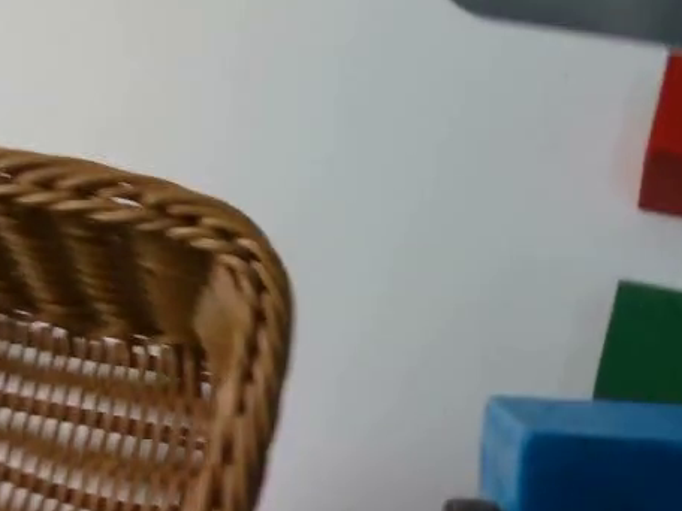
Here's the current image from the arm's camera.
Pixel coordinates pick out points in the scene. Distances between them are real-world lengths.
distance the point at 263,126 to the point at 555,11 ... 0.217 m
depth at the point at 540,81 ... 0.476 m
more remote of the point at 573,438 and the point at 263,126 ... The point at 263,126
the point at 464,483 depth value ... 0.391 m
the point at 464,483 ↔ the point at 39,84 distance ... 0.342 m
the point at 555,11 distance from viewpoint ... 0.593 m
additional distance the point at 39,84 beyond the point at 542,477 ... 0.445 m
